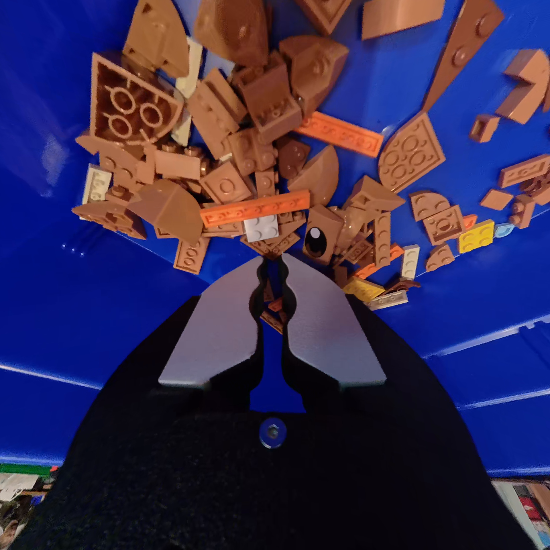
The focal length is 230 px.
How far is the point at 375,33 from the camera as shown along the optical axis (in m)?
0.071

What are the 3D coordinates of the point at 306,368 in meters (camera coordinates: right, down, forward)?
(0.009, 0.028, 0.068)

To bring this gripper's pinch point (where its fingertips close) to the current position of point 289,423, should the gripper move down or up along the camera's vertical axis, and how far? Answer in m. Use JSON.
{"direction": "down", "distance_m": 0.042}

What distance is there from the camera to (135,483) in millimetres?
43

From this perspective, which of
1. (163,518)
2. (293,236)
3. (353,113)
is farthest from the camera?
(293,236)

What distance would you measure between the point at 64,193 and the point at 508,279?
217mm

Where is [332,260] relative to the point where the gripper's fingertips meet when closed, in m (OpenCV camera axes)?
(0.036, 0.000, -0.003)

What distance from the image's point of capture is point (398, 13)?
66 mm

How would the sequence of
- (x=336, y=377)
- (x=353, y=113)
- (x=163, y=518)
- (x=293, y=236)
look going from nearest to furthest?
(x=163, y=518) < (x=336, y=377) < (x=353, y=113) < (x=293, y=236)

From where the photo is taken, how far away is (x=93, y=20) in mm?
62

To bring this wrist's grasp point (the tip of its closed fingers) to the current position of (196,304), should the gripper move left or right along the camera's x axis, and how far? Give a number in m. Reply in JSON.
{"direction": "left", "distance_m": 0.030}

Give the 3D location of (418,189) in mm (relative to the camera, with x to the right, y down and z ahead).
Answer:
(69, -41, 112)

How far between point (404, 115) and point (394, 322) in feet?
0.384

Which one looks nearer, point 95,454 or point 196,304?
point 95,454

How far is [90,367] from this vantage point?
0.098 metres

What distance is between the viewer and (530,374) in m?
0.101

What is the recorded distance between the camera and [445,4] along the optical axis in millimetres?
71

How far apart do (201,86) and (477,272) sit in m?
0.161

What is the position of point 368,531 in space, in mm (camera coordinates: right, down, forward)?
(15, 42, 38)

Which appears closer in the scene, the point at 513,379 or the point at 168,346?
the point at 168,346

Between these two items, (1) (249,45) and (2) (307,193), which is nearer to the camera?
(1) (249,45)

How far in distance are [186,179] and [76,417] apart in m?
0.103

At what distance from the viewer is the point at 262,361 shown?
77 mm

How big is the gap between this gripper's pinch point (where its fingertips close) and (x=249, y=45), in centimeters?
9.6

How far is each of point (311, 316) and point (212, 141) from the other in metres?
0.073

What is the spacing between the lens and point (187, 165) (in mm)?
88
